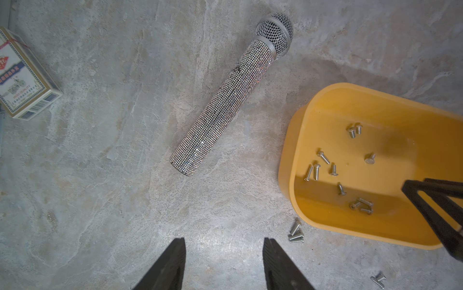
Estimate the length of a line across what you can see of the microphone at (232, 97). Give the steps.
Physical size: about 21.9 cm
Edge pixels: (183, 173), (286, 16)
Apparent size = sqrt((286 - 183)^2 + (173 - 16)^2) = 188 px
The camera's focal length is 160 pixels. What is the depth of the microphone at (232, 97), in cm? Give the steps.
Depth = focal length * physical size / apparent size = 160 * 21.9 / 188 = 18.6 cm
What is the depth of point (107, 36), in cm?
22.2
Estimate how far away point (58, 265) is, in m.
0.23
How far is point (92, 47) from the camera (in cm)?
22.2
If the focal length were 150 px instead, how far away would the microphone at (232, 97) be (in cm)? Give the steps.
Depth = focal length * physical size / apparent size = 150 * 21.9 / 188 = 17.5 cm
